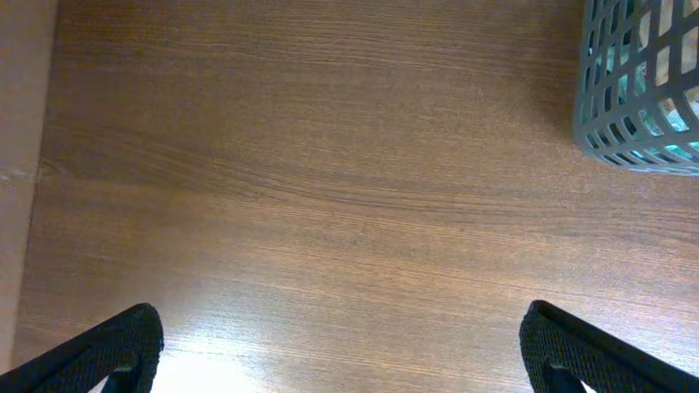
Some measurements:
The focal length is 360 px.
TCP to the large dark grey plastic basket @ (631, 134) along tool axis:
18.8 centimetres.
the large dark grey plastic basket horizontal side vs hand:
Right.
